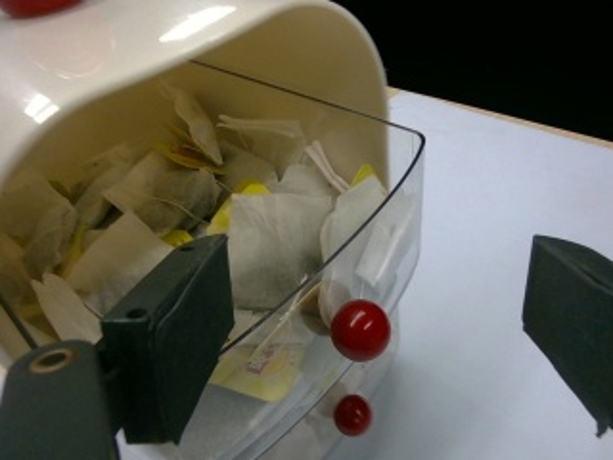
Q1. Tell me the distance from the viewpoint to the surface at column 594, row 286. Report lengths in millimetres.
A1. About 71 millimetres from the camera.

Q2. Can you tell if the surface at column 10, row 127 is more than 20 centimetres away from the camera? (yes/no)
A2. No.

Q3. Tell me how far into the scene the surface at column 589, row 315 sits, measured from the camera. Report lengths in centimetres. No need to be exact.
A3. Maybe 7 centimetres.

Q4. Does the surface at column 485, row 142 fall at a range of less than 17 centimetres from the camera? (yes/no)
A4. No.

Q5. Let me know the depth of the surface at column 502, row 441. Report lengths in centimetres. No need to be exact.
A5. The camera is 21 centimetres from the surface at column 502, row 441.

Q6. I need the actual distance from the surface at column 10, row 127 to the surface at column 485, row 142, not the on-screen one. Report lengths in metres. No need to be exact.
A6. Close to 0.40 metres.

